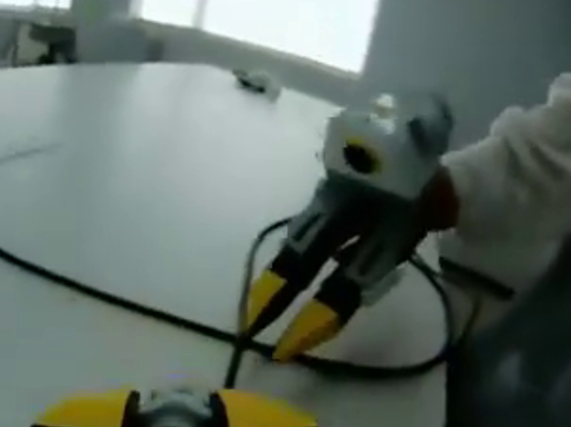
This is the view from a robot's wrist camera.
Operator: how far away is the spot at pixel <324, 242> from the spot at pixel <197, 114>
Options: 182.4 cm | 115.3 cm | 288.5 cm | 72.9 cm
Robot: 72.9 cm
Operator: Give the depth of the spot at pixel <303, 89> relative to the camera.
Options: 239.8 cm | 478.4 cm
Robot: 239.8 cm
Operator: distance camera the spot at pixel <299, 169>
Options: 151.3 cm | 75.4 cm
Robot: 75.4 cm
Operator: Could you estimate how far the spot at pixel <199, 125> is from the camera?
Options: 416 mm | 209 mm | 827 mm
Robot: 827 mm
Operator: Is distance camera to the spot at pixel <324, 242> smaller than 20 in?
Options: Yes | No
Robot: Yes
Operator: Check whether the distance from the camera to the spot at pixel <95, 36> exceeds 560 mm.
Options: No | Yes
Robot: Yes
